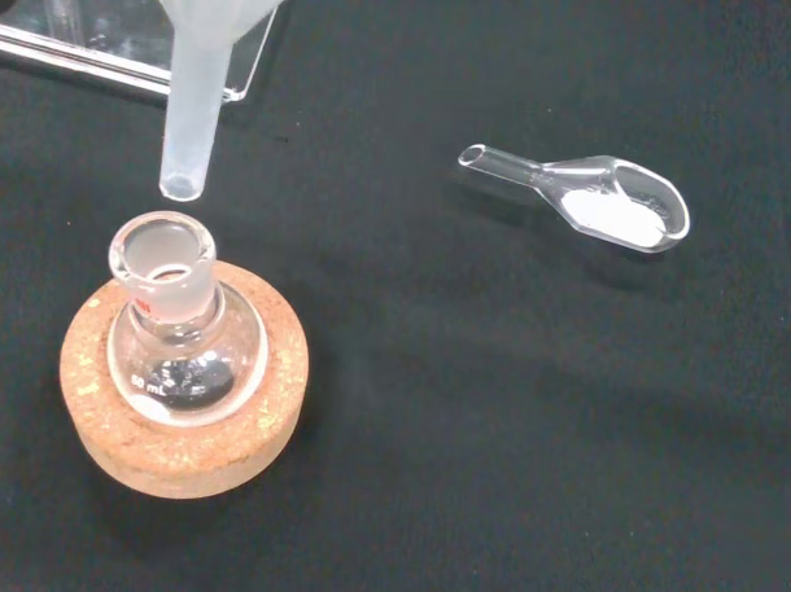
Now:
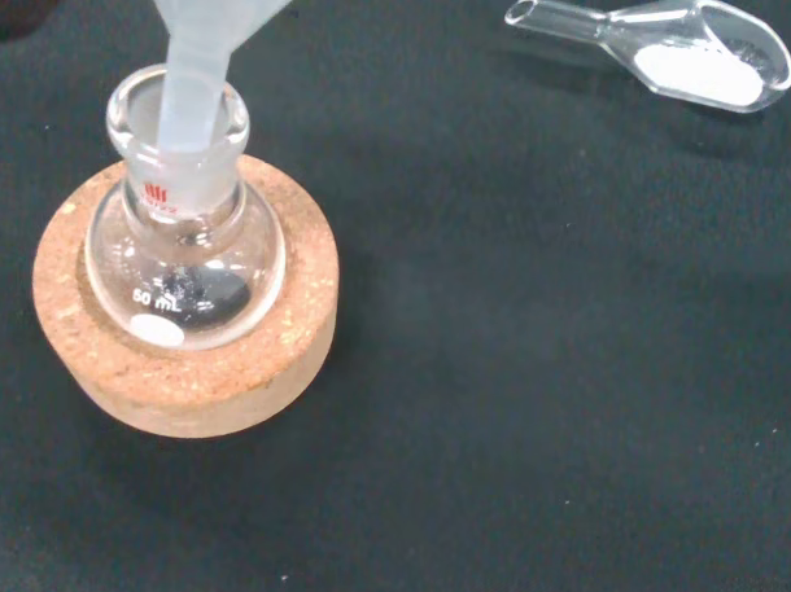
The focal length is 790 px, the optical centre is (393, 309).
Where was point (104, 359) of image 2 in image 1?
[114, 431]
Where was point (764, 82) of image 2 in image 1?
[665, 229]
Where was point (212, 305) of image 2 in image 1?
[204, 390]
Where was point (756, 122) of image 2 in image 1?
[657, 260]
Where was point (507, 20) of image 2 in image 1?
[460, 162]
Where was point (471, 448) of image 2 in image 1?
[403, 521]
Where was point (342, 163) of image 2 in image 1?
[316, 272]
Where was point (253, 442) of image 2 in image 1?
[224, 505]
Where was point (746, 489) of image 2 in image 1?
[621, 568]
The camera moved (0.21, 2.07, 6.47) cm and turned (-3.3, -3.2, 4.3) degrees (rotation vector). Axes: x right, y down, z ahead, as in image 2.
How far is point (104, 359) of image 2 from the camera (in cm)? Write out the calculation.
Same point in image 1: (114, 431)
Lens distortion: small
Without the rotation = (114, 431) rotated by (3.3, 3.2, -4.3) degrees = (173, 401)
Disparity in x = 173 - 104 = 69 px
Pixels from centre = 173 - 393 = -220 px
Depth = (focal length · move right - pixels from centre · move ahead) / disparity = (790 · 0.21 - (-220) · 6.47) / 69 = (165.9 - (-1423.4)) / 69 = 1589.3 / 69 = 23.0 cm
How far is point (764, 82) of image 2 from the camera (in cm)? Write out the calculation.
Same point in image 1: (665, 229)
Lens distortion: small
Without the rotation = (665, 229) rotated by (3.3, 3.2, -4.3) degrees = (709, 158)
Disparity in y = 158 - 82 = 76 px
Pixels from centre = 158 - 309 = -151 px
Depth = (focal length · move down - pixels from centre · move ahead) / disparity = (790 · 2.07 - (-151) · 6.47) / 76 = (1635.3 - (-976.97)) / 76 = 2612.27 / 76 = 34.4 cm
